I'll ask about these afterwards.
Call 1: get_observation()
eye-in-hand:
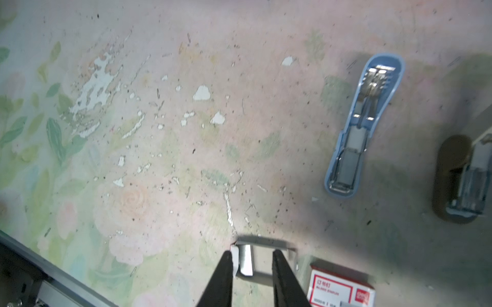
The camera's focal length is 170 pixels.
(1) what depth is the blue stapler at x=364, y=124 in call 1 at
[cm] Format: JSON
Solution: {"answer_cm": 15.1}
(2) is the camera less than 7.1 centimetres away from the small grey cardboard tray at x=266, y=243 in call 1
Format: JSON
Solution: {"answer": false}
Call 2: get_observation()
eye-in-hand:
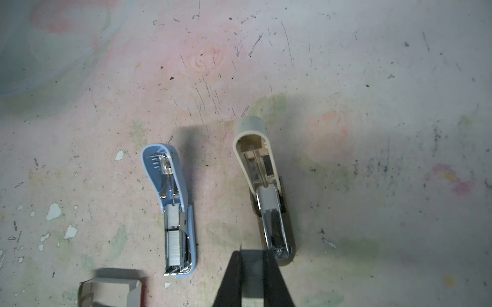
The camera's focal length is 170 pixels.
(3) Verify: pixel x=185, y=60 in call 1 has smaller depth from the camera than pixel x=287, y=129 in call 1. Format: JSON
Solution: {"answer": false}
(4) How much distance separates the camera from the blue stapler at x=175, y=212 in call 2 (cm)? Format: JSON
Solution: {"answer_cm": 15.5}
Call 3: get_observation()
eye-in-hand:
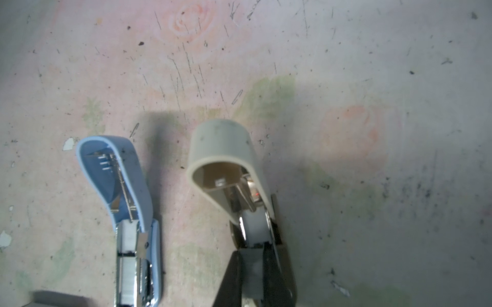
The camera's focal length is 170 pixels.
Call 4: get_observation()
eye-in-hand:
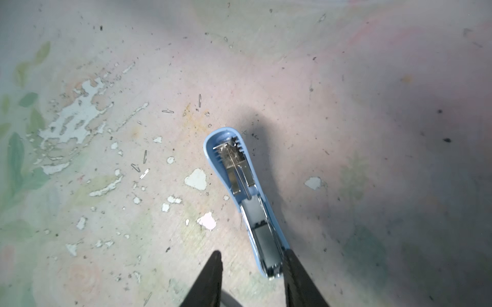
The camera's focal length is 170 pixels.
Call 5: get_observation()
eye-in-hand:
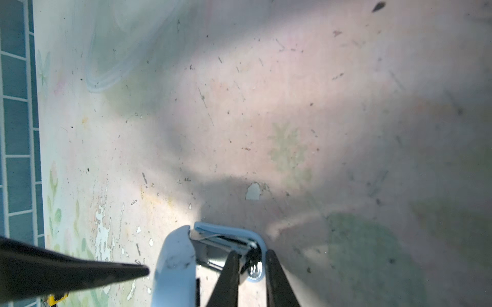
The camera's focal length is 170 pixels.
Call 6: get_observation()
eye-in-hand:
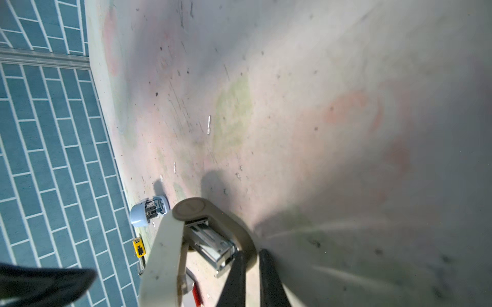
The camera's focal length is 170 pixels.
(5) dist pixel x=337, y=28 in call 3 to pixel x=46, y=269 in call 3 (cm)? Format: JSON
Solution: {"answer_cm": 27.8}
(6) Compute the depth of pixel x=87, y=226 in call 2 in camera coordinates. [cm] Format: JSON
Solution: {"answer_cm": 18.7}
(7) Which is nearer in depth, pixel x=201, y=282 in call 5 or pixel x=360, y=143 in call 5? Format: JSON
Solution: {"answer": "pixel x=360, y=143 in call 5"}
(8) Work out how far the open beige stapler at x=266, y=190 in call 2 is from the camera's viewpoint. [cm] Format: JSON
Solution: {"answer_cm": 13.6}
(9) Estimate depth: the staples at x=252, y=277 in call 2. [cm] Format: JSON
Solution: {"answer_cm": 8.2}
